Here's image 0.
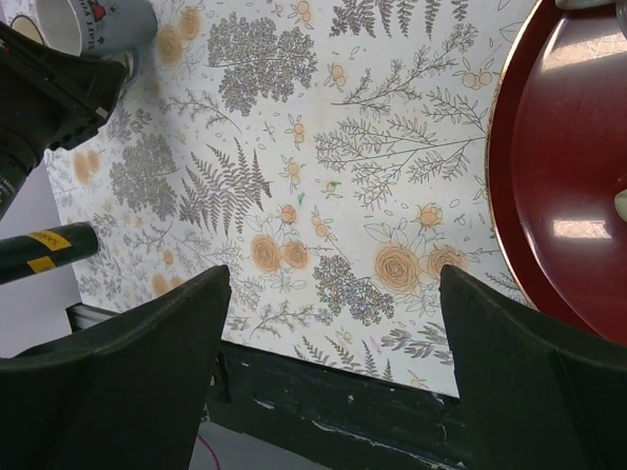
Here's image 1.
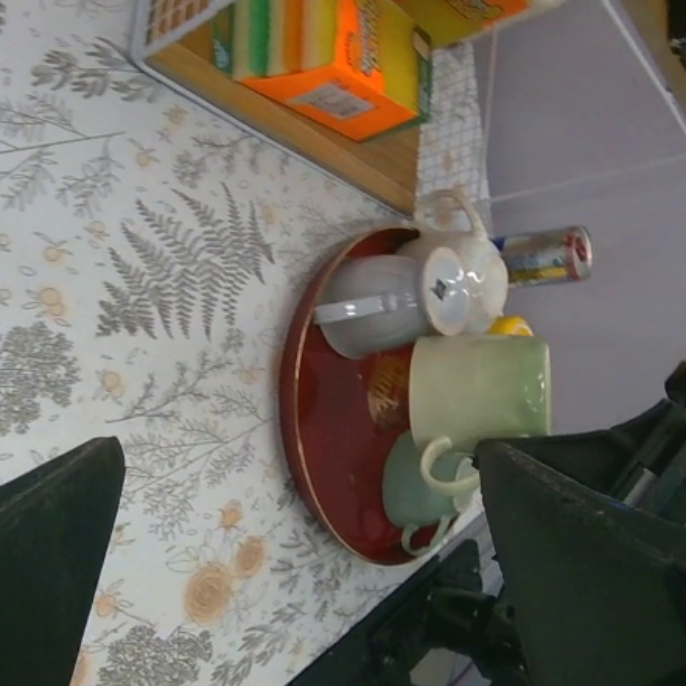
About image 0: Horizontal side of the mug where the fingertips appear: right
